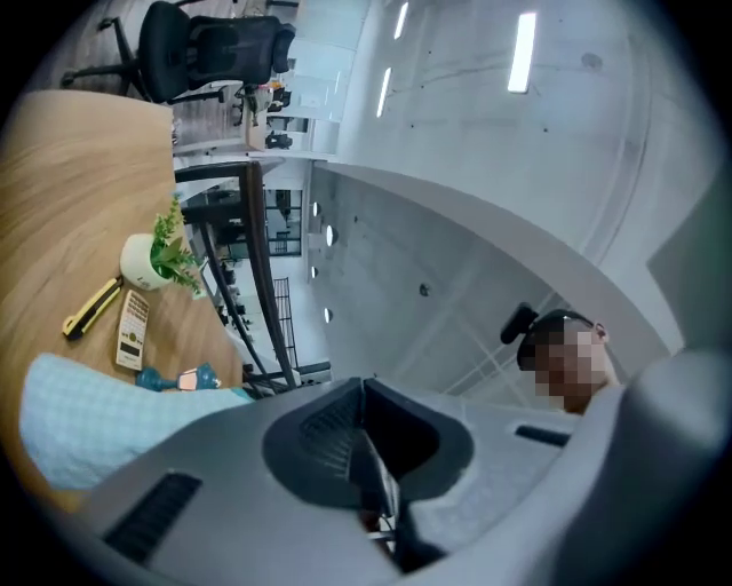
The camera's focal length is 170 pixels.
Let me know the depth of point (450, 333).
A: 13.2 ft
B: 8.7 ft
B

Give me the depth of point (466, 301).
A: 13.9 ft
B: 7.7 ft
C: 4.3 ft
B

Is point (237, 229) set back farther from the camera than point (403, 316)?
A: No
B: Yes
B

What's the distance to point (478, 254) from the camera position?
A: 0.7 ft
B: 6.8 ft
C: 3.2 ft
D: 1.5 ft
B

How far is point (395, 313) from where the picture was taken?
A: 7.0 ft
B: 12.8 ft
C: 23.3 ft
B

Depth to point (403, 188), please.
A: 5.0 ft
B: 9.9 ft
C: 2.5 ft
A

